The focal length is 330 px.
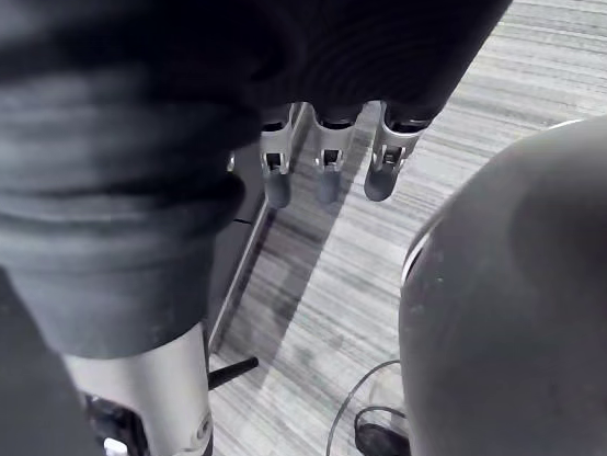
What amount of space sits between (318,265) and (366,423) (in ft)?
1.041

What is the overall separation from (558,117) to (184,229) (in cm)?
62.3

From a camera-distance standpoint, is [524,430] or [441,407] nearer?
[524,430]

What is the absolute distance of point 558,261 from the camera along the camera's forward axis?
0.116m

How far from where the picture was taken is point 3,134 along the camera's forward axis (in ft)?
0.130

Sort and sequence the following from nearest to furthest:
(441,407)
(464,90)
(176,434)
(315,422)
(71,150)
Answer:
(71,150), (176,434), (441,407), (464,90), (315,422)

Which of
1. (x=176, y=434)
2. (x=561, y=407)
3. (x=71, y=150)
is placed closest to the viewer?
(x=71, y=150)

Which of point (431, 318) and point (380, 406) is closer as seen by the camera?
point (431, 318)

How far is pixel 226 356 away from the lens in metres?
0.801

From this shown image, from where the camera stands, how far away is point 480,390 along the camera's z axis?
112 mm

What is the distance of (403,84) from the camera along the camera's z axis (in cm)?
7.0

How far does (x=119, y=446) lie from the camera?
6.9 cm

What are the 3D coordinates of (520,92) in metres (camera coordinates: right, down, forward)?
(0.345, -0.215, 0.521)

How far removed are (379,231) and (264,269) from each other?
0.928 feet

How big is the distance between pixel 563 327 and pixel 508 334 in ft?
0.054

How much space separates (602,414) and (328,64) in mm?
122

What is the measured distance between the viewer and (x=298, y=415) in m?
0.691

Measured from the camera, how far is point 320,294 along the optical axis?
0.682 metres

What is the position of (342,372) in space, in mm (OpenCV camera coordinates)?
(78, 289, 647)

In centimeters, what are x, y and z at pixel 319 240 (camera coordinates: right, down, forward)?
(3.4, 2.7, 69.1)

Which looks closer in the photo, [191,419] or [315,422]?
[191,419]

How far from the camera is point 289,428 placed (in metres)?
0.700

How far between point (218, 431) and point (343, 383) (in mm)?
380
